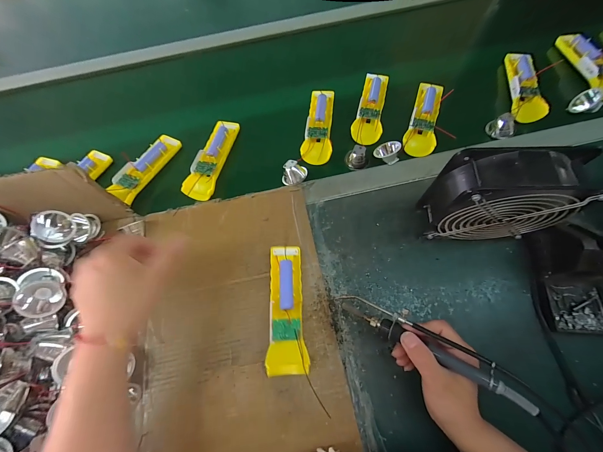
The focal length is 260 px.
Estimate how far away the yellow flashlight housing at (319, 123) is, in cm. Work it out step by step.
Endpoints: (318, 90), (316, 165)
Physical size ≈ 13.4 cm
Size in pixels = √((318 - 316)² + (165 - 90)²) = 75 px
Depth = focal length × physical size / size in pixels = 260 × 13.4 / 75 = 46.5 cm
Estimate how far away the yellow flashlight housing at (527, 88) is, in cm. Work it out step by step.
Endpoints: (509, 53), (534, 122)
Physical size ≈ 12.1 cm
Size in pixels = √((534 - 509)² + (122 - 53)²) = 73 px
Depth = focal length × physical size / size in pixels = 260 × 12.1 / 73 = 43.1 cm
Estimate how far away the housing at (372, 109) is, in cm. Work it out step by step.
Endpoints: (373, 73), (364, 145)
Physical size ≈ 13.0 cm
Size in pixels = √((373 - 364)² + (145 - 73)²) = 73 px
Depth = focal length × physical size / size in pixels = 260 × 13.0 / 73 = 46.3 cm
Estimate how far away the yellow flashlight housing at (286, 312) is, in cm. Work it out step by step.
Endpoints: (287, 246), (286, 375)
Physical size ≈ 17.2 cm
Size in pixels = √((287 - 286)² + (375 - 246)²) = 129 px
Depth = focal length × physical size / size in pixels = 260 × 17.2 / 129 = 34.7 cm
